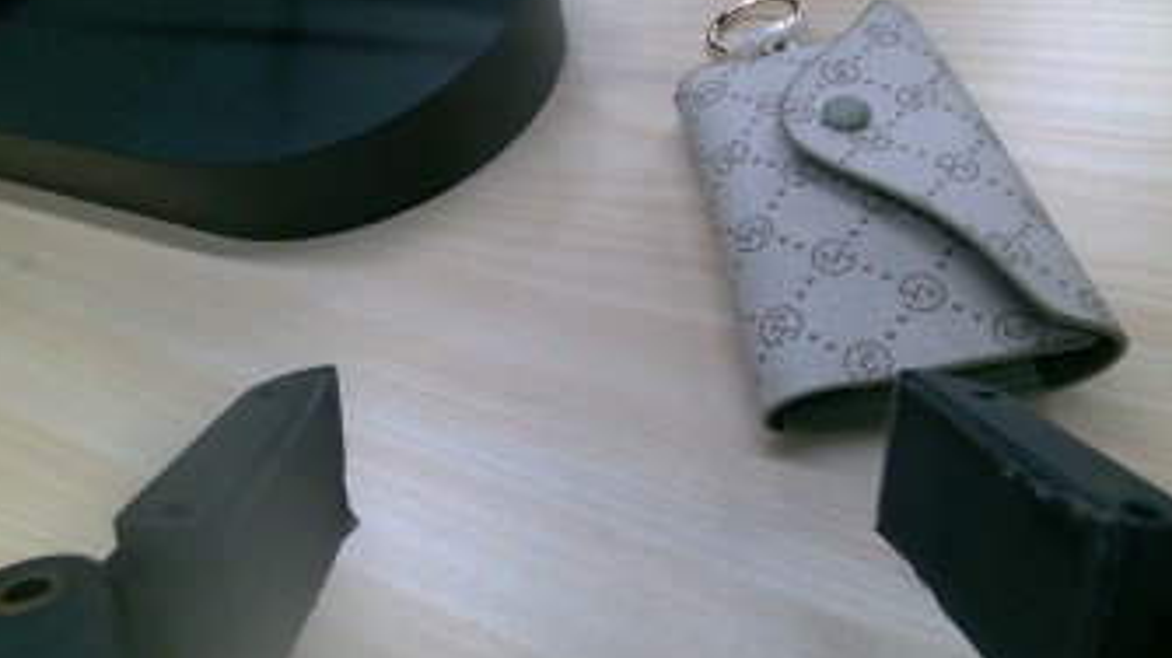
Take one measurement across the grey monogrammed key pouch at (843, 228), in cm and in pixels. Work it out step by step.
True size ≈ 6.1 cm
Edges: (728, 261), (1024, 178)
Apparent size = sqrt((1024 - 728)^2 + (261 - 178)^2) = 307 px
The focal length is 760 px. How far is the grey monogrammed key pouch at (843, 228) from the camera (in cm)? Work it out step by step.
Depth = focal length * true size / apparent size = 760 * 6.1 / 307 = 15.1 cm
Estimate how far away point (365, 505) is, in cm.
16.7
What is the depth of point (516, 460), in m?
0.166
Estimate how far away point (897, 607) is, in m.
0.135
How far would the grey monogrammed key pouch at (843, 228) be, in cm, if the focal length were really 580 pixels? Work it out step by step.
Depth = focal length * true size / apparent size = 580 * 6.1 / 307 = 11.5 cm
